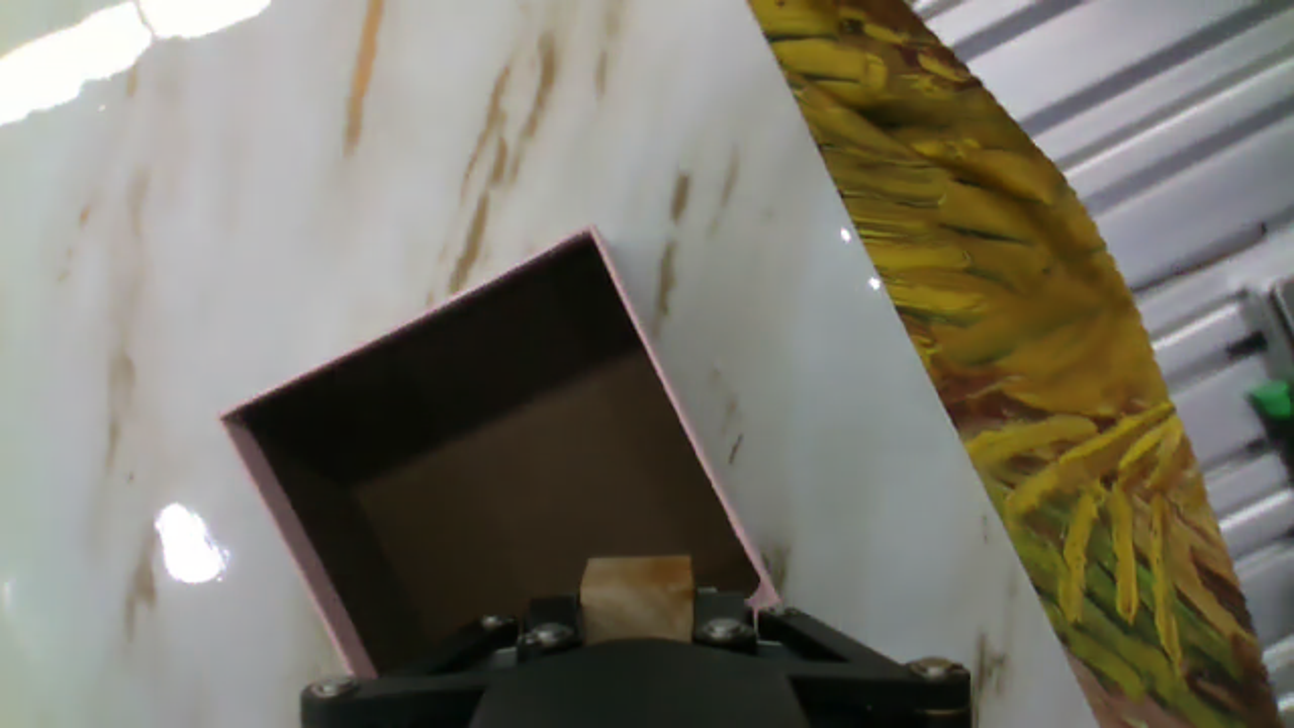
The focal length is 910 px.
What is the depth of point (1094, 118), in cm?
37.5
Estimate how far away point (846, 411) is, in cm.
38.0
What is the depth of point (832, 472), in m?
0.381
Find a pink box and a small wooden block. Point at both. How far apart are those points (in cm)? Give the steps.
Pink box: pixel (474, 458), depth ≈ 38.1 cm
Small wooden block: pixel (643, 607), depth ≈ 14.3 cm
Difference in the image plane ≈ 7.3 cm
Depth difference = 38.1 − 14.3 = 23.8 cm
Straight-line distance = √(difference in the image plane² + depth difference²) = √(7.3² + 23.8²) = 24.9 cm
